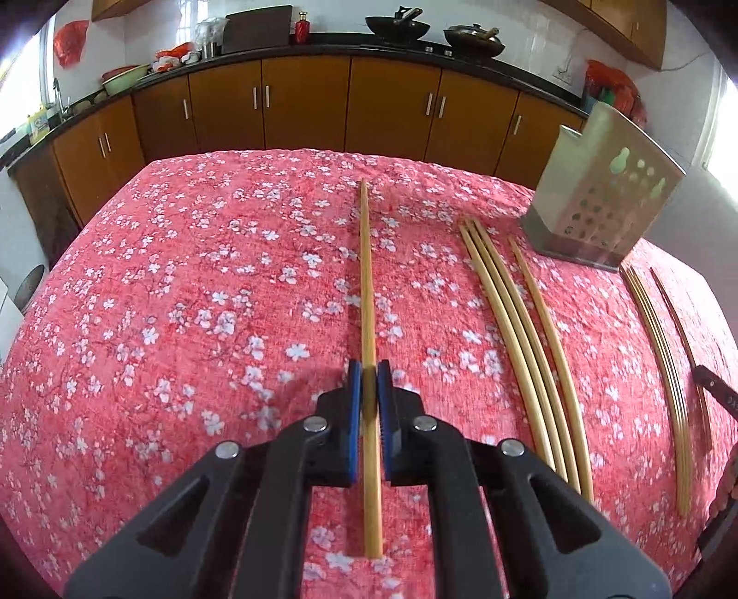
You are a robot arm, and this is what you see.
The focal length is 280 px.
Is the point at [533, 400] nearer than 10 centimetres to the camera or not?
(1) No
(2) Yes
(1) No
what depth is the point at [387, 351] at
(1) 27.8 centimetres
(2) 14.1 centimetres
(2) 14.1 centimetres
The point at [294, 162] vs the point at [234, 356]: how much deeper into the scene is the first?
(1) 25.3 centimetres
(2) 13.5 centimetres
(2) 13.5 centimetres
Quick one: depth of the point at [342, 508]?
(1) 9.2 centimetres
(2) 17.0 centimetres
(1) 9.2 centimetres
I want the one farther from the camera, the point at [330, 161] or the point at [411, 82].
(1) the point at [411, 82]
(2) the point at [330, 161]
(1) the point at [411, 82]
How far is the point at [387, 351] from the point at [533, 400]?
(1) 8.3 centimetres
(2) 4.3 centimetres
(1) 8.3 centimetres
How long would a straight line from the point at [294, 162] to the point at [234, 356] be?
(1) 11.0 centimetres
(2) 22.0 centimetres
(2) 22.0 centimetres
